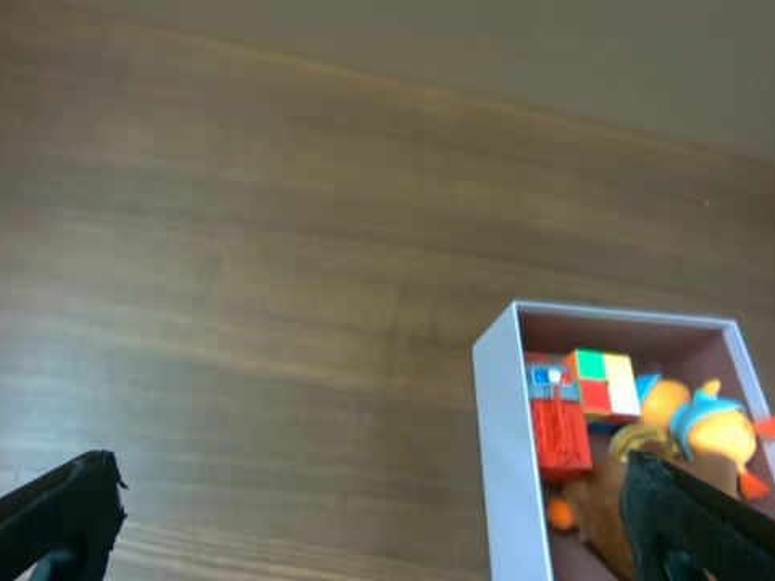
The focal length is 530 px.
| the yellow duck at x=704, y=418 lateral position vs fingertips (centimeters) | right 24.2 |
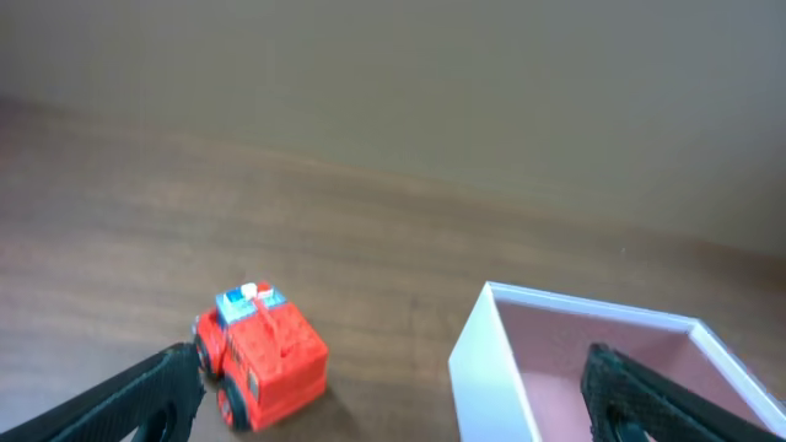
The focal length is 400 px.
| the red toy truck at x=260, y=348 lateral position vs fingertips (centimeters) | left 7.2 |
